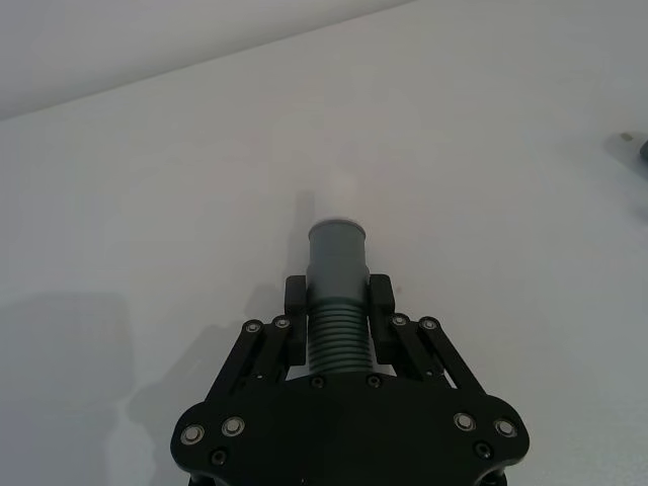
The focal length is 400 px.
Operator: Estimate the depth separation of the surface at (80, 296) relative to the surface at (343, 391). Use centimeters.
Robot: 6.8 cm
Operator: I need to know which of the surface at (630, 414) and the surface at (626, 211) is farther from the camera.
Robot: the surface at (626, 211)
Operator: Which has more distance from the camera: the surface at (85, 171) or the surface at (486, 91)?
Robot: the surface at (486, 91)
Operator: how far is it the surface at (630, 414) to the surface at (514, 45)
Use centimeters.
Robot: 24.4 cm
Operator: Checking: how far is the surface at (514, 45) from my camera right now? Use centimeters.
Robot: 28.2 cm
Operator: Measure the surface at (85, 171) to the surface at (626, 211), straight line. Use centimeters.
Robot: 29.8 cm
